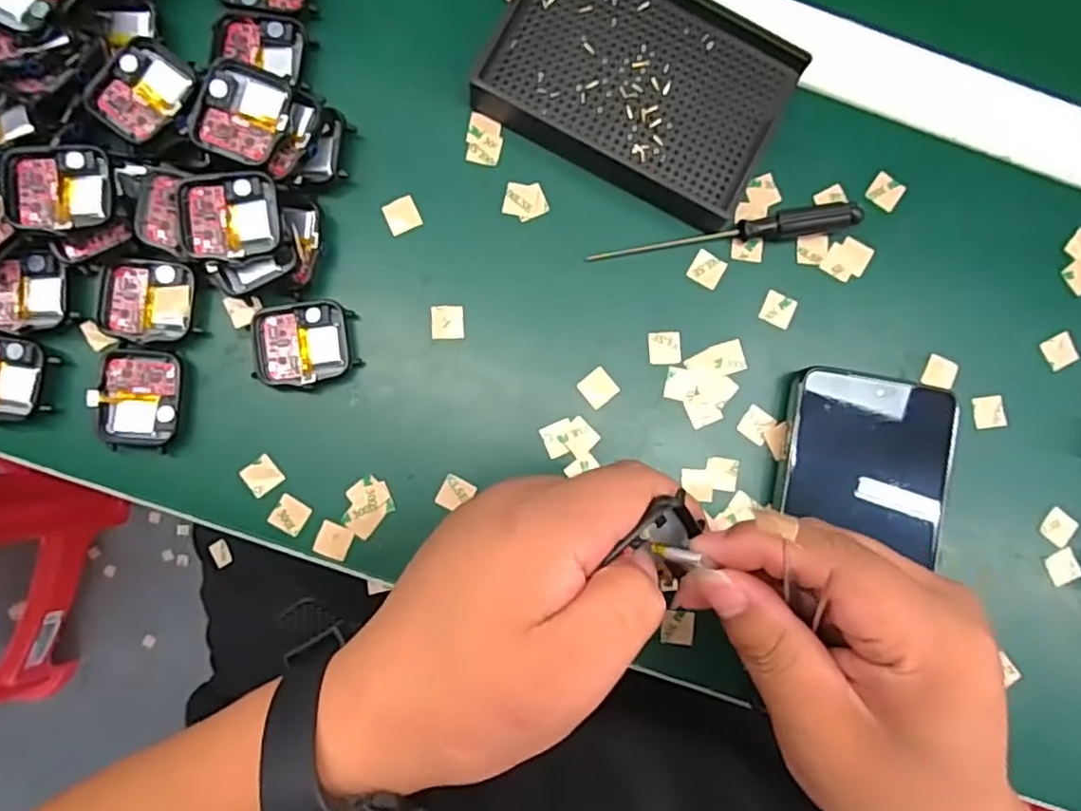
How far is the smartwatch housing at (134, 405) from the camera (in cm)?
30.3
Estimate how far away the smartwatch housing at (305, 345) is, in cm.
31.0
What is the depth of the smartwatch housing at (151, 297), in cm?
30.5
